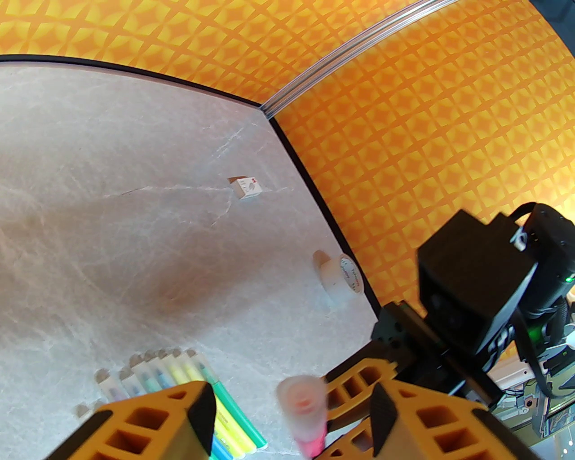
Q1. What's the camera's distance to the spot at pixel (x=319, y=361)? I need it in inches. Just the number.
A1. 17.5

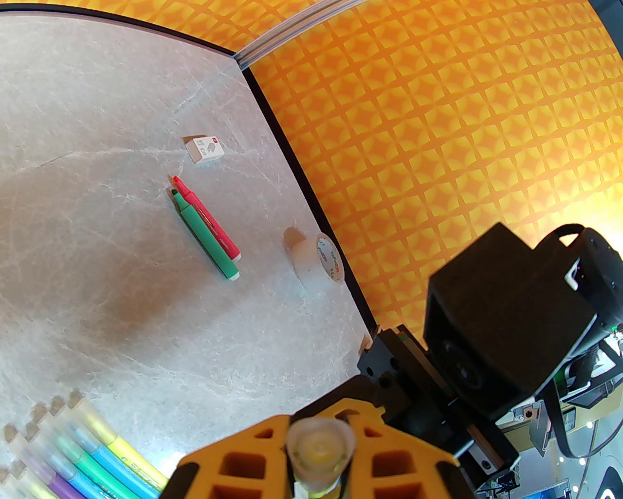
Q2. What's the camera's distance to the spot at pixel (x=196, y=211)? I need it in inches. Just the number.
A2. 13.2

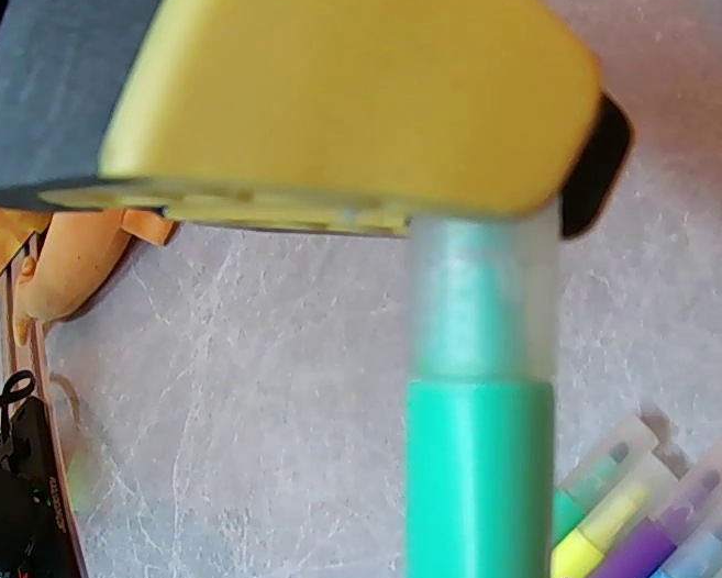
Q3. What's the camera's distance to the spot at pixel (x=345, y=255)? I need it in inches. Just the number.
A3. 14.6

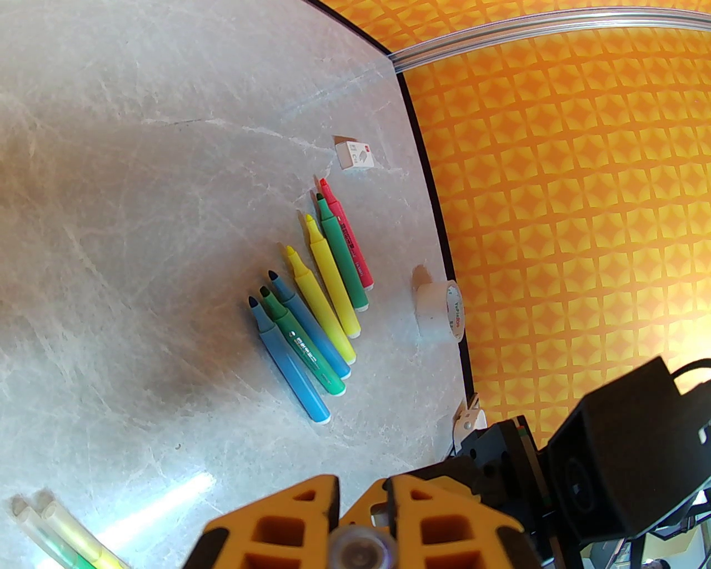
Q4. What's the camera's distance to the spot at pixel (x=163, y=377)? I need it in inches. Just the number.
A4. 7.6

